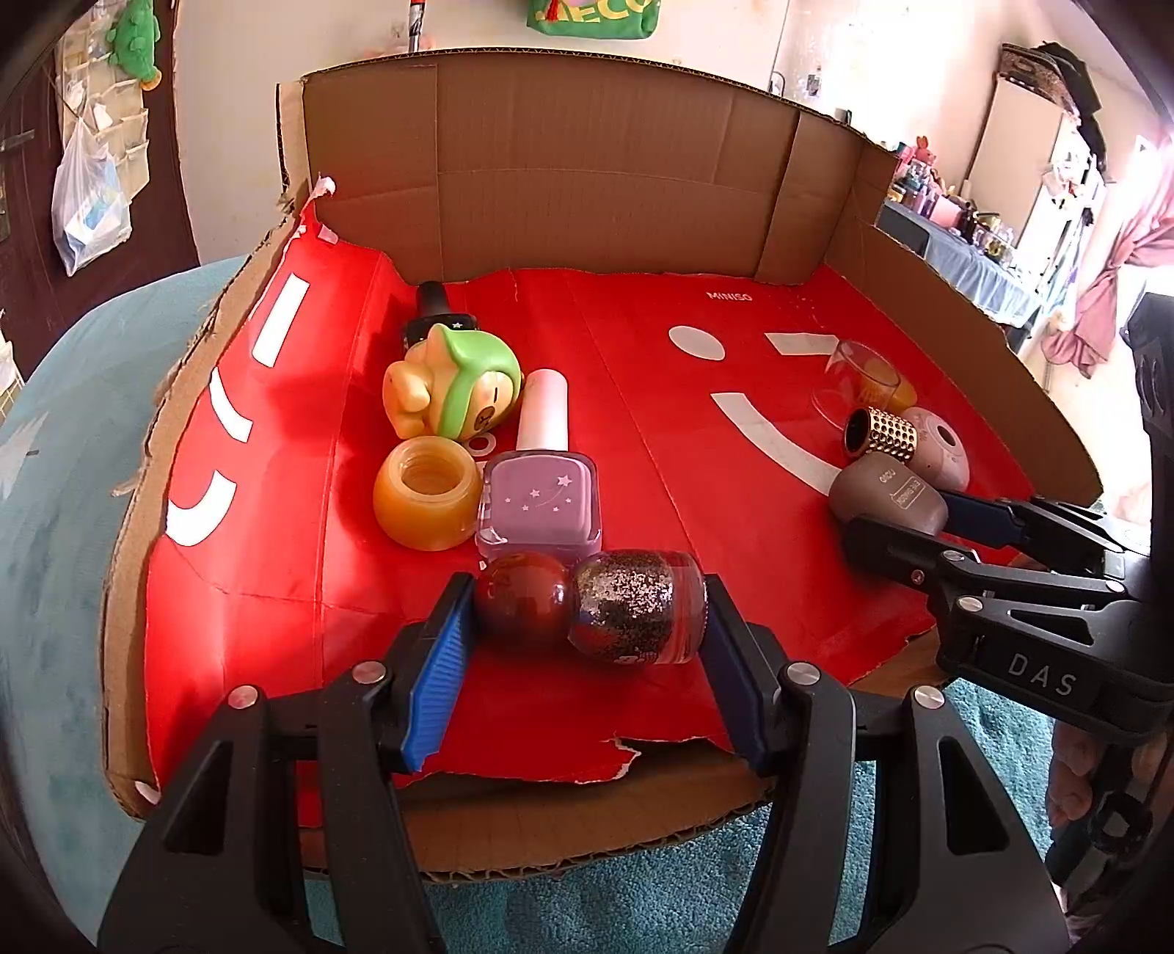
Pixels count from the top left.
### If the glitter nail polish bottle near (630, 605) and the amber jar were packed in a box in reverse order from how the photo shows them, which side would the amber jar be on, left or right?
right

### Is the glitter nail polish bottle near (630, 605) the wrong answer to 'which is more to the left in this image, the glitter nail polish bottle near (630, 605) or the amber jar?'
yes

